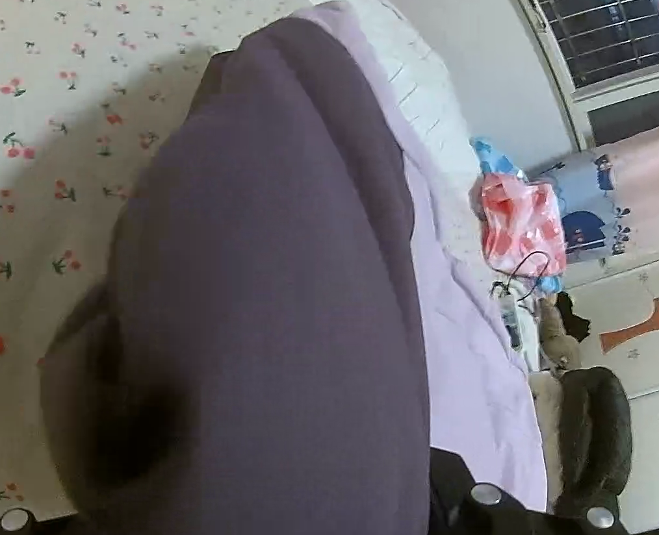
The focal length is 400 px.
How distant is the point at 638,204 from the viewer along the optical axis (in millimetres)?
1180

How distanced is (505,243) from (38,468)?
991 millimetres

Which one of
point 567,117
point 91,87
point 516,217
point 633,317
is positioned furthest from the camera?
point 633,317

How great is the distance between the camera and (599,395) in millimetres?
652

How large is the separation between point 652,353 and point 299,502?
6.173 feet

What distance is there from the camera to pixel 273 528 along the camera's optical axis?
56 mm

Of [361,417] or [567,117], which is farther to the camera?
[567,117]

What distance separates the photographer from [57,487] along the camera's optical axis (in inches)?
4.16

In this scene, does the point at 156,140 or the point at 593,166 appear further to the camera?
the point at 593,166

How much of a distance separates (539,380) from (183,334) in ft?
3.010

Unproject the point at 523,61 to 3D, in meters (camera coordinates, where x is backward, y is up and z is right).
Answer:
(-1.045, 0.670, 0.611)

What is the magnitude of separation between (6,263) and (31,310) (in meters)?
0.021

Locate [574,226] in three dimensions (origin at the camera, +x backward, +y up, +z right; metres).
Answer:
(-1.336, 0.185, 0.937)

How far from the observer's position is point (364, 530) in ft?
0.209

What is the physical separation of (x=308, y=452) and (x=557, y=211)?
1.272m

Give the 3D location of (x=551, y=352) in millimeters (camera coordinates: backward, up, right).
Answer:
(-1011, -222, 642)

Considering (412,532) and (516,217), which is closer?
(412,532)

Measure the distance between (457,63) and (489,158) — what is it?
1.094 ft

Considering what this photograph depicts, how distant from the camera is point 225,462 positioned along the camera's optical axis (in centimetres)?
5.8

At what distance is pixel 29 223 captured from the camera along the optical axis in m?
0.129

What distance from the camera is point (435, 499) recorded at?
3.12 inches

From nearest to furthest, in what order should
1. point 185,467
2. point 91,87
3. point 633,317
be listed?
point 185,467 < point 91,87 < point 633,317

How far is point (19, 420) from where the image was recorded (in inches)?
4.04
